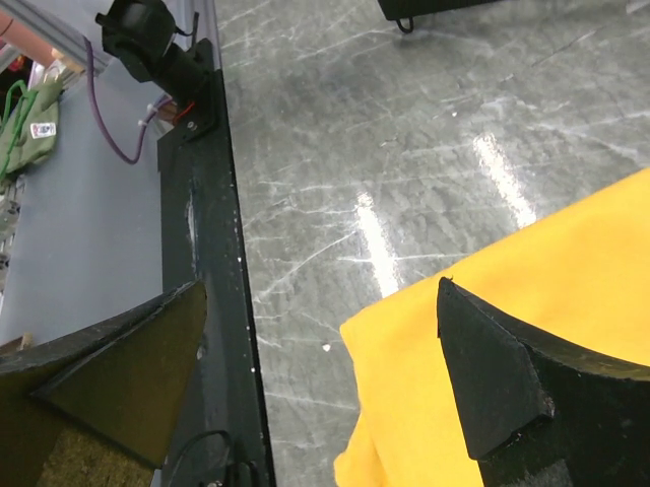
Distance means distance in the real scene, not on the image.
- Please compute the straight-line distance between pixel [212, 82] and pixel [378, 156]. No need to be exact. Tell me briefly.
- The 3D distance between pixel [212, 82] and pixel [378, 156] comes to 32 centimetres.
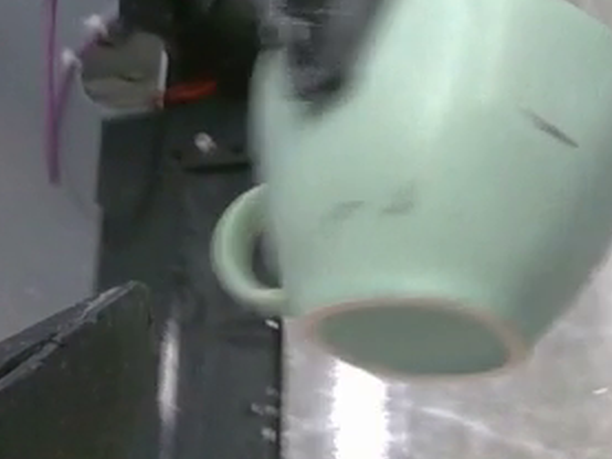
- Please compute the straight-line distance between pixel [266, 140] and pixel [332, 252]. No need to be exact. Tell me briefly.
- The 3D distance between pixel [266, 140] and pixel [332, 252] comes to 4 centimetres.
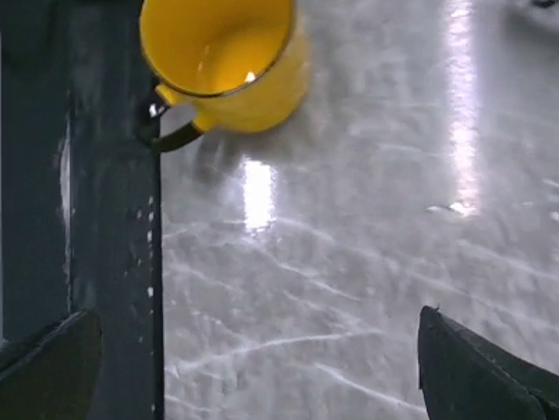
- Please compute the straight-line distance between pixel [264, 83] and pixel [336, 396]. No need to be exact. Tell me briefly.
- The 3D distance between pixel [264, 83] and pixel [336, 396] comes to 20 centimetres.
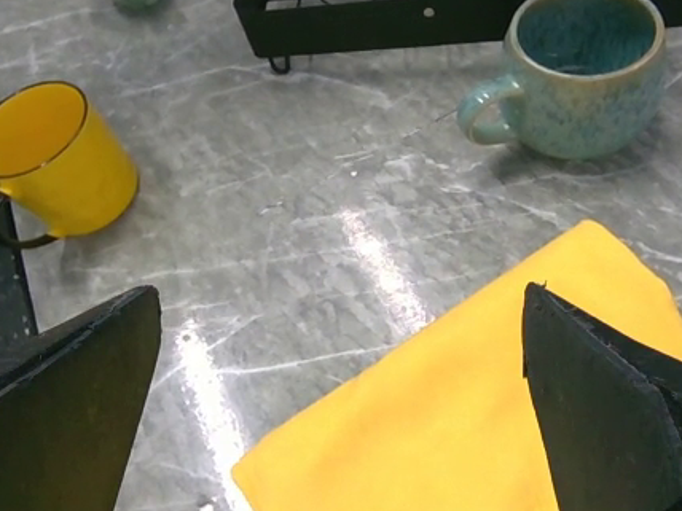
- Please compute the straight-line distance between pixel [2, 188] and pixel [195, 277]. No need to be exact. Tell me briefly.
- The 3D distance between pixel [2, 188] and pixel [195, 277] comes to 14 centimetres.
